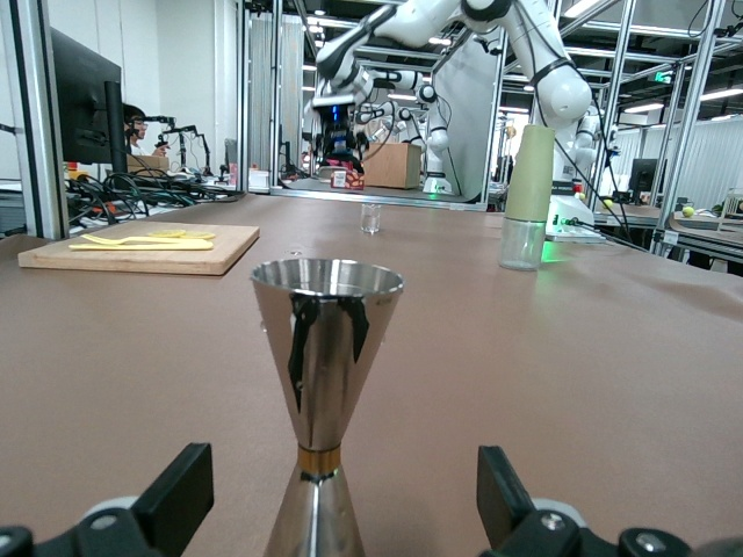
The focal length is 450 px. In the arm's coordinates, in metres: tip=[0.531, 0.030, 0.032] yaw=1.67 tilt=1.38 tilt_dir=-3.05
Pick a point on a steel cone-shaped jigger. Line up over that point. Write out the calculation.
Steel cone-shaped jigger: at (326, 308)
Spot straight below the gripper: (345, 482)
Gap right in the picture ≈ -0.005 m
Gap up in the picture ≈ -0.025 m, after correcting for the viewing angle (in raw pixels, the point is above the landing spot)
Picture right, in the arm's axes = (cos(yaw), sin(yaw)) = (cos(1.67), sin(1.67)) = (-0.099, 0.995)
Picture up, in the arm's axes = (-sin(yaw), cos(yaw)) = (-0.995, -0.099)
Move = gap right × picture right + gap up × picture up = -0.005 × (-0.099, 0.995) + (-0.025) × (-0.995, -0.099) = (0.025, -0.003) m
Target = tip + move = (0.531, 0.030) + (0.025, -0.003) = (0.556, 0.027) m
Length of the move = √(0.025² + (-0.003)²) = 0.025 m
Lined up before the move (within 0.02 m)? 0.025 ≥ 0.02, so no
